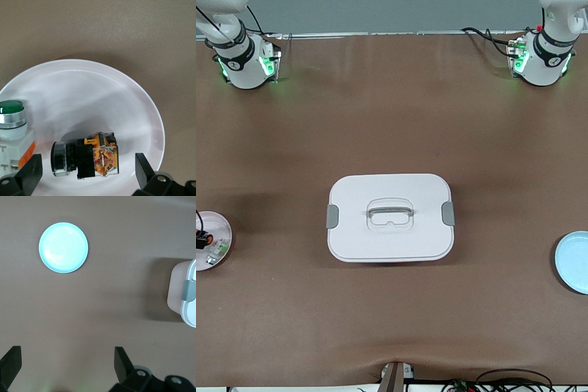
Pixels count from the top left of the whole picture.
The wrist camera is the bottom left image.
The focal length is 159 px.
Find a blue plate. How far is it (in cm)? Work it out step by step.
Position in the image: (63, 247)
Edges: (52, 225), (74, 270)
Span in the image = √((74 − 52)² + (270 − 225)²) = 50 px
Actual span ≈ 18.6 cm
Distance = focal length × actual span ÷ span in the image = 159 × 18.6 ÷ 50 = 59.1 cm
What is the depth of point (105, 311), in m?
0.652
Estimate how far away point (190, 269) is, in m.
0.479
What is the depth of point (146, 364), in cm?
69.1
